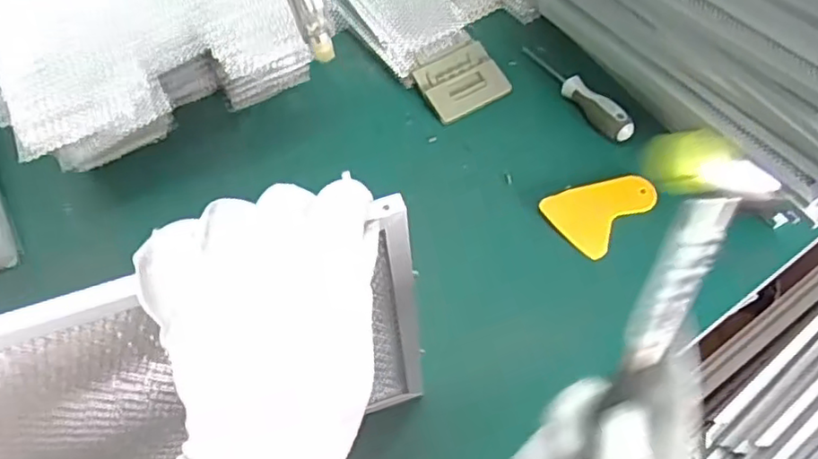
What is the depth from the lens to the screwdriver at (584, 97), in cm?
64.9
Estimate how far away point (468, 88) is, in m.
0.66
